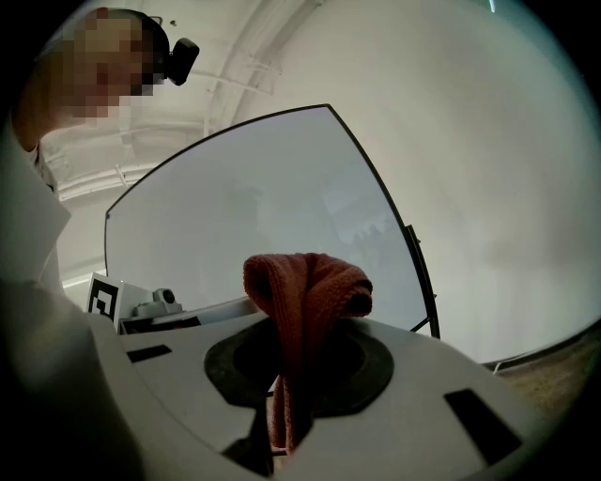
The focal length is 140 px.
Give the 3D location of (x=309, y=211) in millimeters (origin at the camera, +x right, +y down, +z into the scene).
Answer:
(22, -75, 395)

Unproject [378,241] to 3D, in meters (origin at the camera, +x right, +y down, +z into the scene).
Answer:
(0.226, 0.010, 0.384)

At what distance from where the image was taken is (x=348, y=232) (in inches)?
15.28

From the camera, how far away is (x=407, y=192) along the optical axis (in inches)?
23.33

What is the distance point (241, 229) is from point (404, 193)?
0.734m

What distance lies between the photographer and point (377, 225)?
0.392 m

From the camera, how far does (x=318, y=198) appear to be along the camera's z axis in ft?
1.321

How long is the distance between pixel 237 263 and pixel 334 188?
0.356 meters

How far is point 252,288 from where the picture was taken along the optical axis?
3.56 inches

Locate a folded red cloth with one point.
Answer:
(305,301)

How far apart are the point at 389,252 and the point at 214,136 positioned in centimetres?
74.1

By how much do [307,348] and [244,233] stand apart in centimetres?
35.7

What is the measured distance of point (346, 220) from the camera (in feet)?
1.292

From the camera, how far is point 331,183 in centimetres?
41.2

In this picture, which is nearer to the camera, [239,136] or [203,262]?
[203,262]

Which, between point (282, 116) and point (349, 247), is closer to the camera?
point (349, 247)

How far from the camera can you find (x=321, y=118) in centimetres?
46.0
